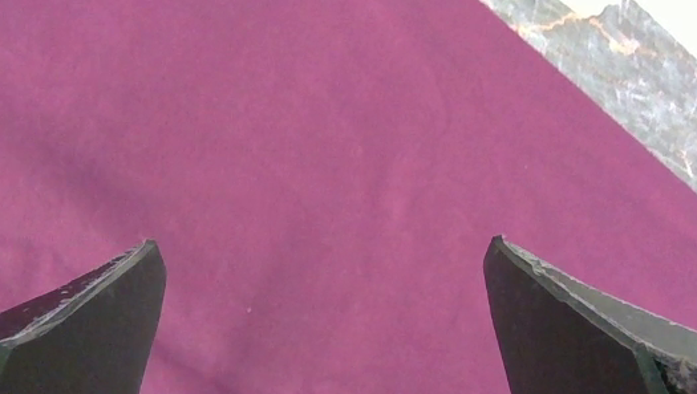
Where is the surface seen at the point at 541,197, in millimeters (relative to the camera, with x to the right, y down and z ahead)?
(128, 0, 386)

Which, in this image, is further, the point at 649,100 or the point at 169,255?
the point at 649,100

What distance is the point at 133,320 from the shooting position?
0.410 ft

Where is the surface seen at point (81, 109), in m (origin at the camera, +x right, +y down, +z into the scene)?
(-0.129, -0.042, 0.272)

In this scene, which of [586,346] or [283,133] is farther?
[283,133]

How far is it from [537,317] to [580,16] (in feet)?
1.324

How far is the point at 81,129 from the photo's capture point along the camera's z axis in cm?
27.0

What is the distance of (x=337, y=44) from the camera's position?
346mm

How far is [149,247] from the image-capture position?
13.9 centimetres

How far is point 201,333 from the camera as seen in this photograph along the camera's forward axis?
271mm

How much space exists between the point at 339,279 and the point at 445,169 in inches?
4.01

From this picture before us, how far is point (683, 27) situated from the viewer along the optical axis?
20.06 inches

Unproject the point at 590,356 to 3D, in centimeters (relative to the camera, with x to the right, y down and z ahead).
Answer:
(3.9, 2.5, 9.3)

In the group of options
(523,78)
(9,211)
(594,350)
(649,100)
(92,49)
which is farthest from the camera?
(649,100)

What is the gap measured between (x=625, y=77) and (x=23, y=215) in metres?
0.432

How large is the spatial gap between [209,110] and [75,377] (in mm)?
219

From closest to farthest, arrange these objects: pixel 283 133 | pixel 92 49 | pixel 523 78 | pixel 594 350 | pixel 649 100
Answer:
1. pixel 594 350
2. pixel 92 49
3. pixel 283 133
4. pixel 523 78
5. pixel 649 100

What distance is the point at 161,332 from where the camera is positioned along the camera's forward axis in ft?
0.863

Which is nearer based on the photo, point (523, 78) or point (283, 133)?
point (283, 133)

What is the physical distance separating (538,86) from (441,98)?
3.45 inches

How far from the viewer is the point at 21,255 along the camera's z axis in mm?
246

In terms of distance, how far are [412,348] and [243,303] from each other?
0.098m

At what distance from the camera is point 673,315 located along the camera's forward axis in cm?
41.3
